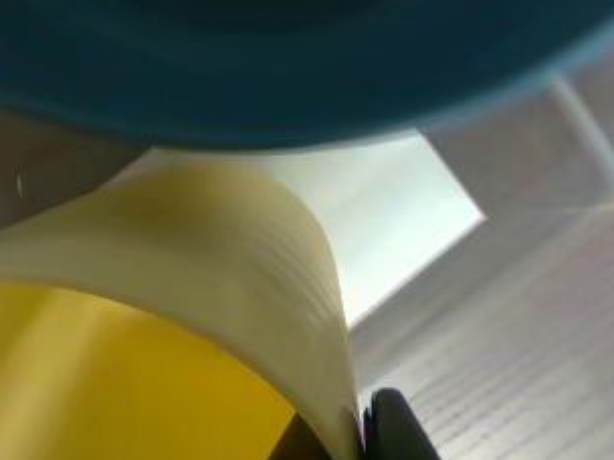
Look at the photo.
What's the range from the camera to the pale label located at (386, 210)? (in meters) Tell me briefly.
Answer:
About 0.183 meters from the camera.
How far back from the lens is the surface at (606, 356)? (in meters) Tell me briefly.
Answer:
Estimated at 0.196 meters.
I'd like the distance from the camera to the surface at (451, 182). (in meters) Tell me briefly.
Answer:
0.185 meters or so.
How far does the surface at (562, 426) lie from the point of view of this shot? (in meters) Tell me briefly.
Answer:
The surface at (562, 426) sits about 0.197 meters away.
